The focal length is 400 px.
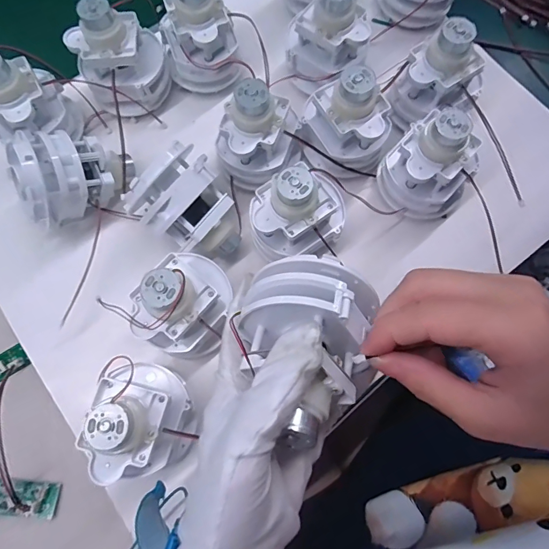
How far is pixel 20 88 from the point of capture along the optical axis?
11.83 inches

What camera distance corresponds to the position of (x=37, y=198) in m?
0.279

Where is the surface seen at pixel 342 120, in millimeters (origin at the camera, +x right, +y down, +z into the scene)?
(50, -113, 294)

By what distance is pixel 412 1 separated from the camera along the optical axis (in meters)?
0.355

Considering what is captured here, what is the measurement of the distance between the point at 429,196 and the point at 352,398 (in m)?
0.180

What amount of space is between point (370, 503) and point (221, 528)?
0.237 metres

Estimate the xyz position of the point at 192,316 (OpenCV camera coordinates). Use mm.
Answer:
(-52, 27, 255)

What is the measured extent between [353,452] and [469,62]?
1.350 feet

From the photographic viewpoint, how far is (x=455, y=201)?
13.03 inches

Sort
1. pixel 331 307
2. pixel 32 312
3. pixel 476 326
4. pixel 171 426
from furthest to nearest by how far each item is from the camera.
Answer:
pixel 32 312, pixel 171 426, pixel 331 307, pixel 476 326

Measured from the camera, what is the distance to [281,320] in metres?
0.201

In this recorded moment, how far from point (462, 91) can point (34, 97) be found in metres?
0.330

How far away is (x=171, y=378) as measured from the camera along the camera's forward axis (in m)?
0.268

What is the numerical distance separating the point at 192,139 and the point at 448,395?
0.968ft

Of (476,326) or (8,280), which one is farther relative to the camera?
(8,280)

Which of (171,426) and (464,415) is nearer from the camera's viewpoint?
(464,415)

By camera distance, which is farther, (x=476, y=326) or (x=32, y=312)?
(x=32, y=312)

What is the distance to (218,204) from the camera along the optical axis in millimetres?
297

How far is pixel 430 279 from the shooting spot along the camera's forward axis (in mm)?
178

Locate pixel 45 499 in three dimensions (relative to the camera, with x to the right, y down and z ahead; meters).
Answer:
(-0.158, 0.156, 0.278)

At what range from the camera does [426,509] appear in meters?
0.318

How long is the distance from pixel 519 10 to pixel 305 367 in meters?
0.432

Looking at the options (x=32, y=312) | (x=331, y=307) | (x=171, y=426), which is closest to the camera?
(x=331, y=307)
